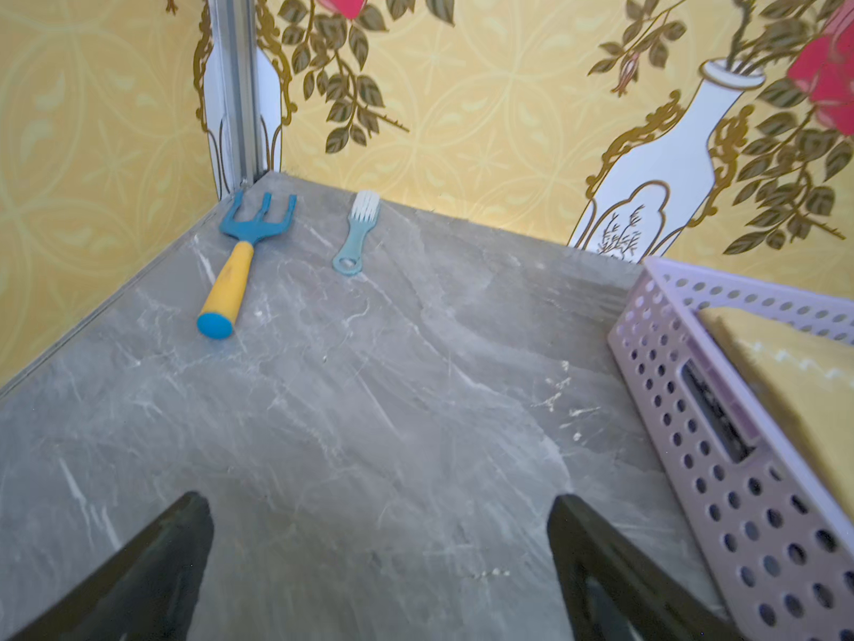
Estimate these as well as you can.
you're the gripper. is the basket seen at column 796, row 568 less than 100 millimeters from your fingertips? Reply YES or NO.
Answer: NO
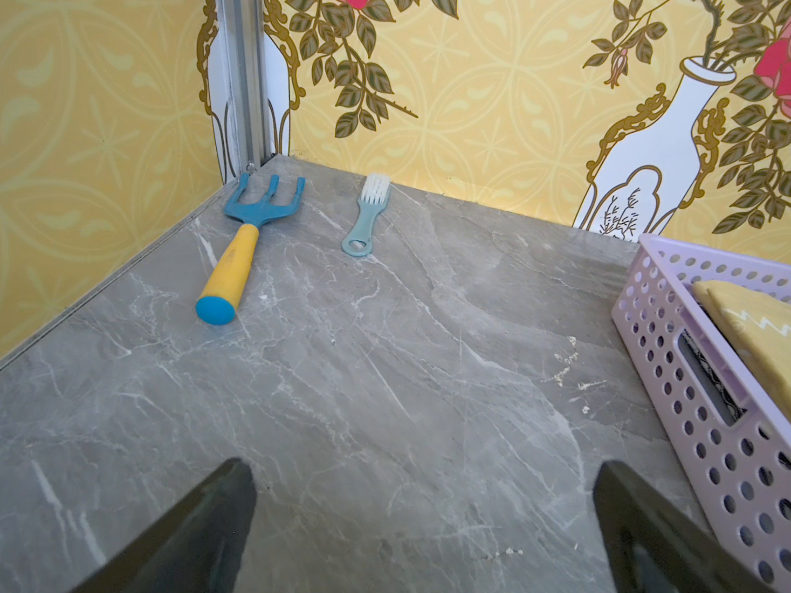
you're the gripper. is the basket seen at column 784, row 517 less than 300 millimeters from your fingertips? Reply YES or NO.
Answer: YES
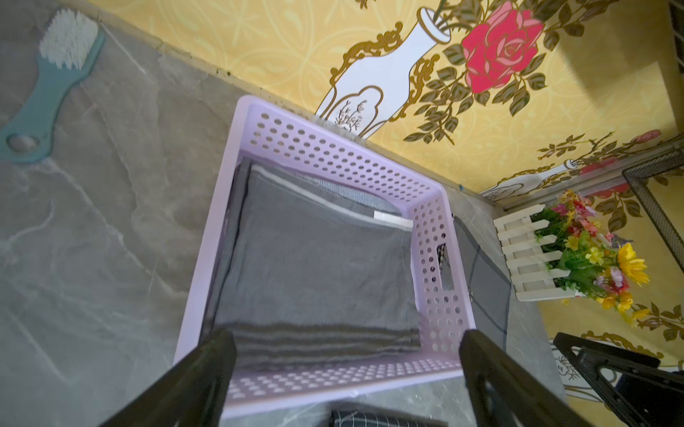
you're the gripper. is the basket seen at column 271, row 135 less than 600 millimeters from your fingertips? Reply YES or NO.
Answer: YES
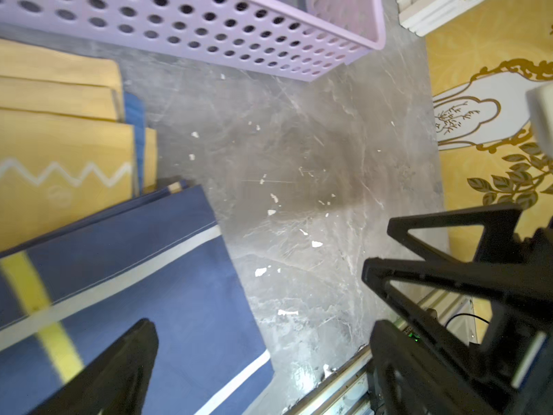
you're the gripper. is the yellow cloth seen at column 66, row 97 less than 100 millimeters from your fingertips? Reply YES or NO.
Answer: NO
